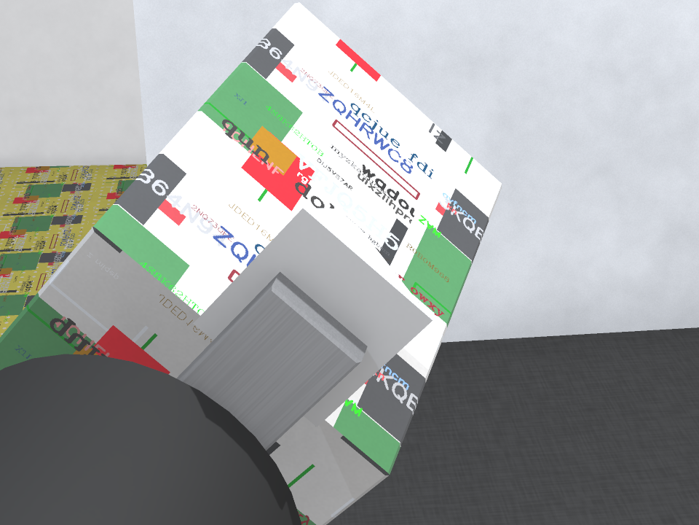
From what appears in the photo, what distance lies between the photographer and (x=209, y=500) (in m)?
0.203

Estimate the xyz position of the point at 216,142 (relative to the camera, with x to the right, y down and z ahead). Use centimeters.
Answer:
(-2.9, -2.6, 28.9)

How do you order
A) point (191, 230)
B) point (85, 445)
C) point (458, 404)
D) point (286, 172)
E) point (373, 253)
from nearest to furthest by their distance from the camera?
point (85, 445)
point (373, 253)
point (191, 230)
point (286, 172)
point (458, 404)

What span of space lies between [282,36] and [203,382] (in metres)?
0.138

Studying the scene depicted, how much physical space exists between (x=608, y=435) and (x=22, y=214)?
242.1 cm

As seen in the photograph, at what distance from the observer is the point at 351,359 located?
0.696ft

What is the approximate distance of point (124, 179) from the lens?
10.538 ft

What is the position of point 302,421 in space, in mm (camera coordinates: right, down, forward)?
(-9, 31, 258)

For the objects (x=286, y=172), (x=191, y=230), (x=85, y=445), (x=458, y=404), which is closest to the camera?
(x=85, y=445)

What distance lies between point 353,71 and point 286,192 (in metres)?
0.065

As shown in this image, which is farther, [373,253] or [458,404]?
[458,404]

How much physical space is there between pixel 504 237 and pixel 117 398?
2.167 ft

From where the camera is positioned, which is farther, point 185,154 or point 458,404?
point 458,404

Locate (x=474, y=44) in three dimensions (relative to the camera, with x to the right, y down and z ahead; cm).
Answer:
(7.6, -13.3, 80.3)

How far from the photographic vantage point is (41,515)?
184mm

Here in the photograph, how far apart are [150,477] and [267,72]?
14.5 centimetres

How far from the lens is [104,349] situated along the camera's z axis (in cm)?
26.3

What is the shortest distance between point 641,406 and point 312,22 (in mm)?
508

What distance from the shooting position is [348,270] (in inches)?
8.34

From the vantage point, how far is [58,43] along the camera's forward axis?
3.194m

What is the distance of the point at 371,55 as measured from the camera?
800mm

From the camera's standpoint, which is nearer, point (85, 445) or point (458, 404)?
point (85, 445)

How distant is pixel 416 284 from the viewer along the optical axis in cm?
30.5
